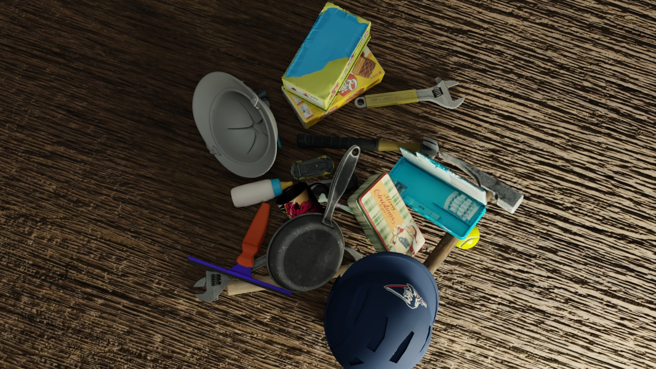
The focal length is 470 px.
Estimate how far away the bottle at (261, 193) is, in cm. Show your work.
Edges: (231, 199), (292, 183)
Physical size across the line of sight ≈ 14.9 cm
Apparent size = √((292 − 231)² + (199 − 183)²) = 63 px
Depth = focal length × physical size ÷ apparent size = 470 × 14.9 ÷ 63 = 111.2 cm
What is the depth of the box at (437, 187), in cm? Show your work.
Edges: (392, 168), (479, 220)
Physical size across the line of sight ≈ 22.2 cm
Apparent size = √((479 − 392)² + (220 − 168)²) = 101 px
Depth = focal length × physical size ÷ apparent size = 470 × 22.2 ÷ 101 = 103.3 cm
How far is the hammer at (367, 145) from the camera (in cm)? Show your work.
Edges: (296, 136), (438, 148)
Physical size across the line of sight ≈ 33.6 cm
Apparent size = √((438 − 296)² + (148 − 136)²) = 143 px
Depth = focal length × physical size ÷ apparent size = 470 × 33.6 ÷ 143 = 110.4 cm
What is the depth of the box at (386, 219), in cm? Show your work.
Edges: (369, 177), (413, 256)
Physical size across the line of sight ≈ 20.4 cm
Apparent size = √((413 − 369)² + (256 − 177)²) = 90 px
Depth = focal length × physical size ÷ apparent size = 470 × 20.4 ÷ 90 = 106.5 cm
